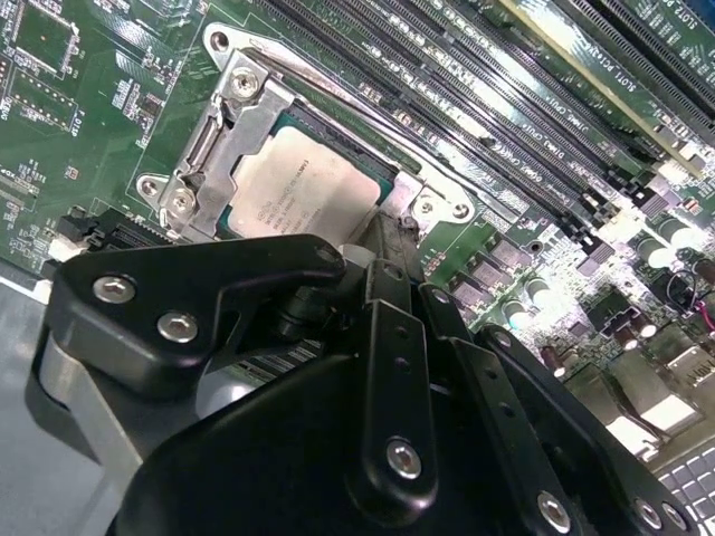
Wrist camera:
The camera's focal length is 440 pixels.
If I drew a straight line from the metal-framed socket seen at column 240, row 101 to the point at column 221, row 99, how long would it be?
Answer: Estimated: 0.2 inches.
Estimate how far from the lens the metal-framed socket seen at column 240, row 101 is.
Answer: I'd estimate 5.4 inches.
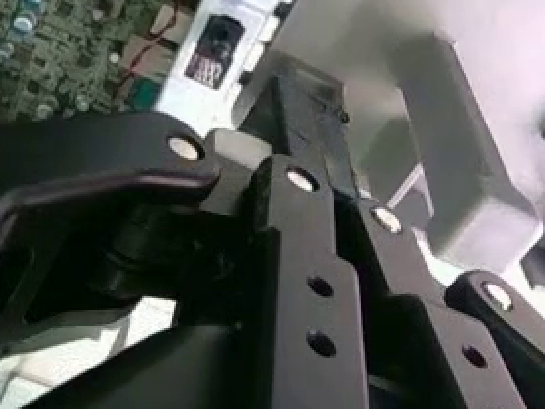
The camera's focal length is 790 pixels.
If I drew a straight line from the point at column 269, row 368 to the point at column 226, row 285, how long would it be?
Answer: Estimated: 1.3 inches.
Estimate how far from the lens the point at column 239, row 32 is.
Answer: I'd estimate 7.6 inches.
